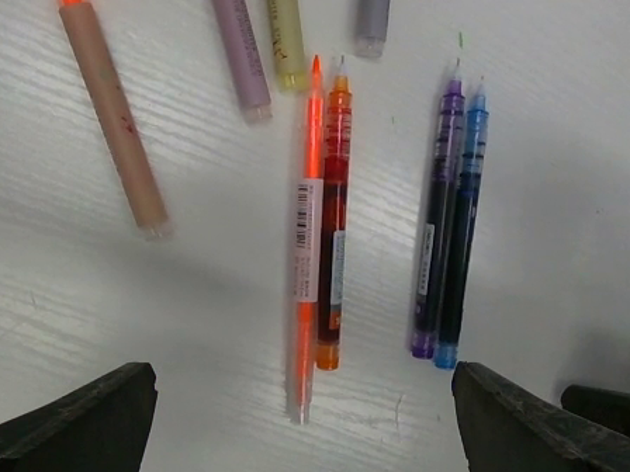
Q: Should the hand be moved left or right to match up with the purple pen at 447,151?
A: Right
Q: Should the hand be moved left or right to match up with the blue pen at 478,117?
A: Right
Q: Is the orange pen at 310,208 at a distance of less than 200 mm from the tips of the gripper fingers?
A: Yes
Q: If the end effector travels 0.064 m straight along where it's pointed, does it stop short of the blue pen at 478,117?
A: Yes
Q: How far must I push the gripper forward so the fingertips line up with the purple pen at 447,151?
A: 109 mm
